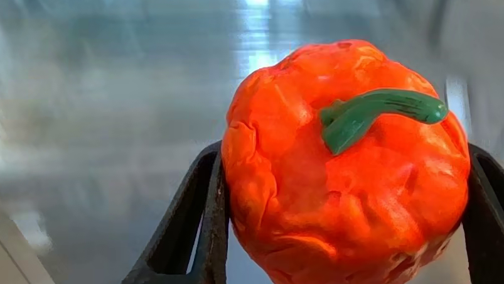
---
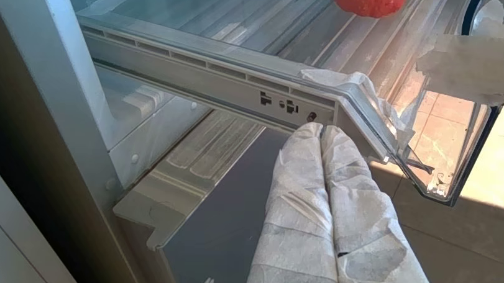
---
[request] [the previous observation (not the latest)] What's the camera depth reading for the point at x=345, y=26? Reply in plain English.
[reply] It's about 0.572m away.
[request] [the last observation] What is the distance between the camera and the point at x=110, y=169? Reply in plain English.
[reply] About 0.319m.
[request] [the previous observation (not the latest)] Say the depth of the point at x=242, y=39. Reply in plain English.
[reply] About 0.555m.
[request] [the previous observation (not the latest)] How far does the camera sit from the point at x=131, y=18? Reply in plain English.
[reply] That's 0.537m.
